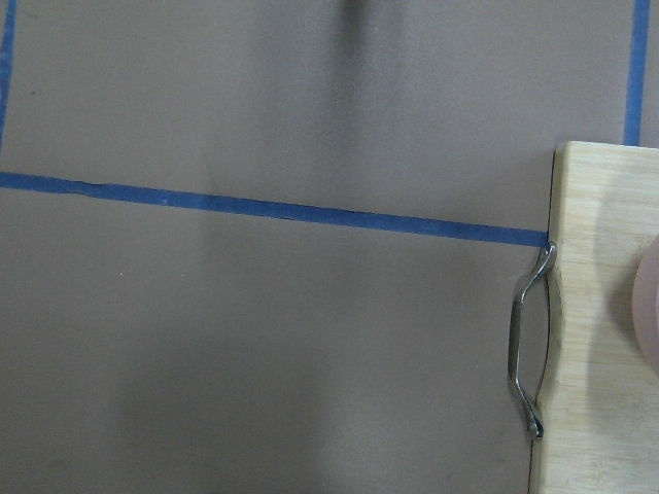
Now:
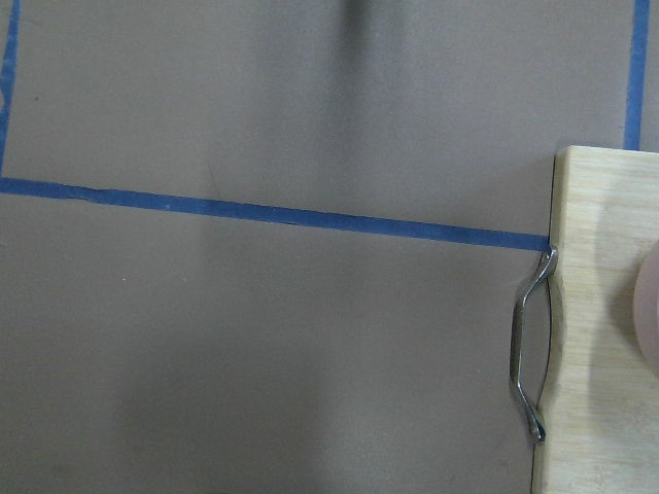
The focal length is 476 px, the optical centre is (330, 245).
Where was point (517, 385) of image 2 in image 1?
[515, 381]
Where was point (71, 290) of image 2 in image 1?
[68, 285]
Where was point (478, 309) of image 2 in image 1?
[476, 305]
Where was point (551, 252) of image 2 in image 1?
[550, 248]
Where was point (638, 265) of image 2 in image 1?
[637, 260]
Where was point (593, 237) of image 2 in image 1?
[592, 233]
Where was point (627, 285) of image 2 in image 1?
[626, 281]
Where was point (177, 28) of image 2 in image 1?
[175, 21]
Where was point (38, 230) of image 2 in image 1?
[35, 224]
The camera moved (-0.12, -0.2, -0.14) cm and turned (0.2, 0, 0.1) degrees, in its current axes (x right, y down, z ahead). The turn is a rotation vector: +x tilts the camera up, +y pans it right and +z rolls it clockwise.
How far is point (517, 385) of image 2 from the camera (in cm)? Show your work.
In image 1: (515, 381)
Lens distortion: small
Corrected for the turn = (515, 381) rotated by (-0.2, 0, -0.1) degrees = (515, 382)
Parallax in y = 382 − 385 = -3 px, too small to triangulate
Depth by eye ≈ 29.5 cm
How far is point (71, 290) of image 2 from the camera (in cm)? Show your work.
In image 1: (68, 285)
Lens distortion: small
Corrected for the turn = (68, 285) rotated by (-0.2, 0, -0.1) degrees = (68, 287)
Parallax in x = 68 − 71 = -3 px, too small to triangulate
Depth by eye ≈ 29.7 cm
